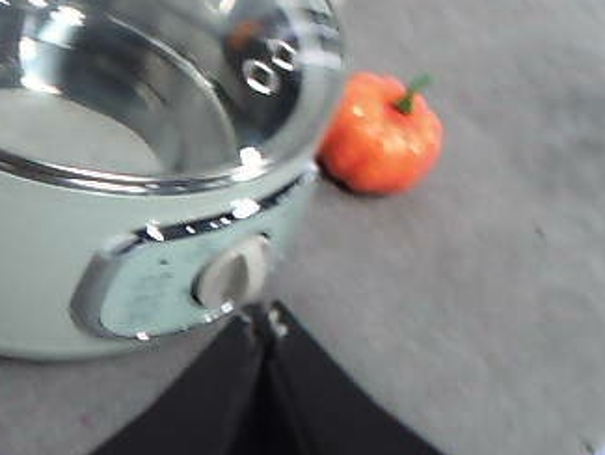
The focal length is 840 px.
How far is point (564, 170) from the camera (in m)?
0.65
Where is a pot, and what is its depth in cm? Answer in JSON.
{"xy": [60, 75], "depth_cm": 49.6}
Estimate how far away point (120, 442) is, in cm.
8.8
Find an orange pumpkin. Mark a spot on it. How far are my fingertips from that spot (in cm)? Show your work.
Where the fingertips would meet: at (262, 330), depth ≈ 13.3 cm
Orange pumpkin: at (384, 140), depth ≈ 52.5 cm
Ahead = object depth - fingertip depth = 52.5 - 13.3 = 39.2 cm
Right of the fingertips ≈ 7.6 cm
Down from the fingertips ≈ -3.9 cm
Straight-line distance = √(ahead² + right² + down²) = √(39.2² + 7.6² + (-3.9)²) = 40.1 cm
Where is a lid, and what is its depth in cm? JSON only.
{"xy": [82, 4], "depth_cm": 46.9}
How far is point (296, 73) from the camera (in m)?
0.41
